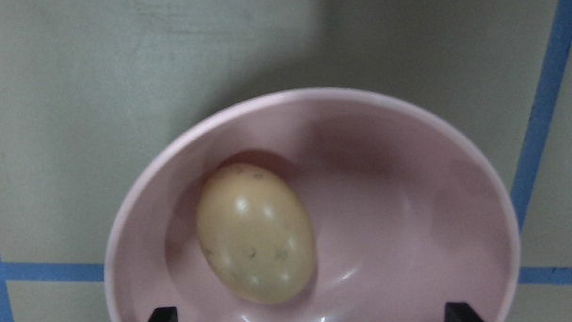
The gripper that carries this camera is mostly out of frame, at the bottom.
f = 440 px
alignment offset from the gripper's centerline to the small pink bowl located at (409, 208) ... 43 millimetres right and 36 millimetres up.
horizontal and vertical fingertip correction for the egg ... 19 millimetres left and 33 millimetres up.
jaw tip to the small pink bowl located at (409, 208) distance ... 59 millimetres.
